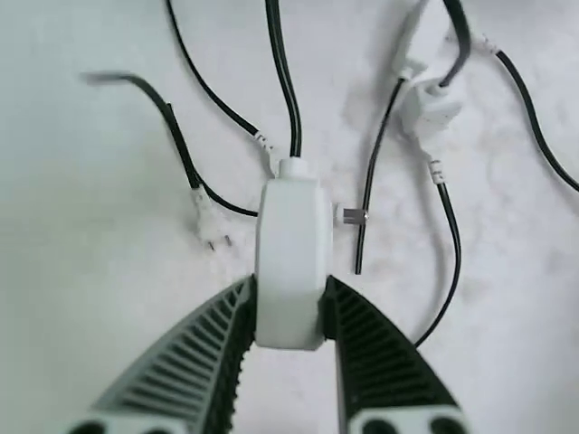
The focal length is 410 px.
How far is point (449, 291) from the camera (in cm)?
27.2
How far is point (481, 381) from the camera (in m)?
0.276
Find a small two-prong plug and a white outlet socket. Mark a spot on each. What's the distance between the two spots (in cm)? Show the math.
Small two-prong plug: at (211, 226), depth ≈ 28.0 cm
White outlet socket: at (289, 259), depth ≈ 12.1 cm
Difference across the image ≈ 5.1 cm
Depth difference = 28.0 - 12.1 = 15.9 cm
Total distance = √(difference across the image² + depth difference²) = √(5.1² + 15.9²) = 16.7 cm
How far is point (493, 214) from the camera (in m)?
0.268
